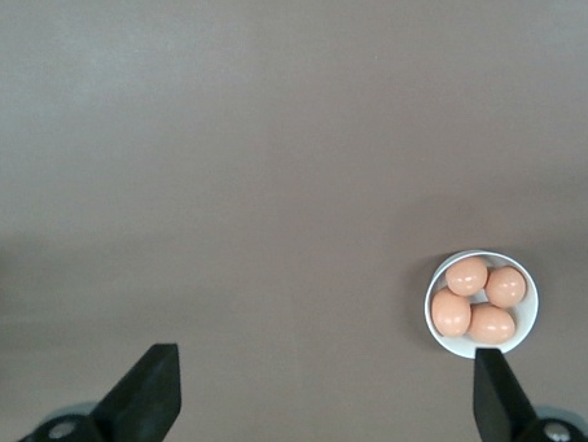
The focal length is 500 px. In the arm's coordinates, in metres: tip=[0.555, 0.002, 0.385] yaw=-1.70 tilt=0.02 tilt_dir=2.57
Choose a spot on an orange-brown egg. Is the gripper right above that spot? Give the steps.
Orange-brown egg: at (492, 325)
Going straight down, the gripper lands at: (354, 181)
Offset right in the image ~ 0.142 m
Offset up in the image ~ -0.148 m
Image right, in the arm's axes = (cos(yaw), sin(yaw)) = (cos(-1.70), sin(-1.70)) = (-0.129, -0.992)
Image up, in the arm's axes = (-sin(yaw), cos(yaw)) = (0.992, -0.129)
Move = offset right * image right + offset up * image up = 0.142 * (-0.129, -0.992) + (-0.148) * (0.992, -0.129) = (-0.165, -0.122) m
Goal = tip + move = (0.555, 0.002) + (-0.165, -0.122) = (0.390, -0.120) m
Length of the move = sqrt((-0.165)**2 + (-0.122)**2) = 0.205 m
Lined up (within 0.02 m)? 0.205 >= 0.02, so no
